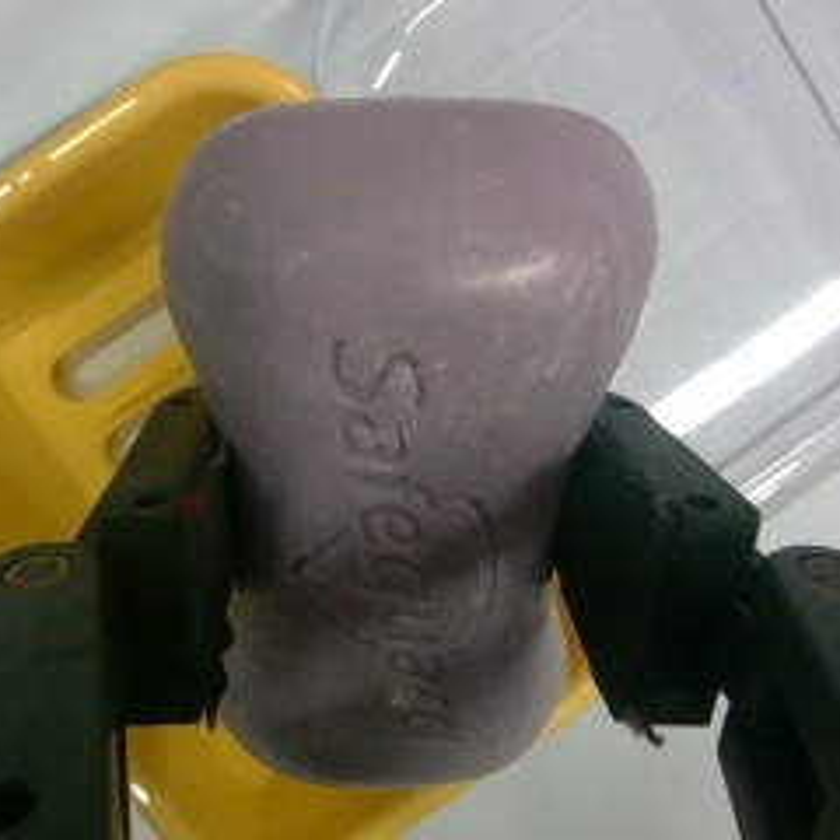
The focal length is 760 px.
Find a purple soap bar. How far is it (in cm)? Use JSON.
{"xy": [411, 239], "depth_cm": 6.9}
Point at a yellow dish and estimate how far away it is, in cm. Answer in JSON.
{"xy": [5, 355], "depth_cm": 14.3}
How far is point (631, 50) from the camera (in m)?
0.156
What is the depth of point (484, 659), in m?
0.085
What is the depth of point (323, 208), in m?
0.071
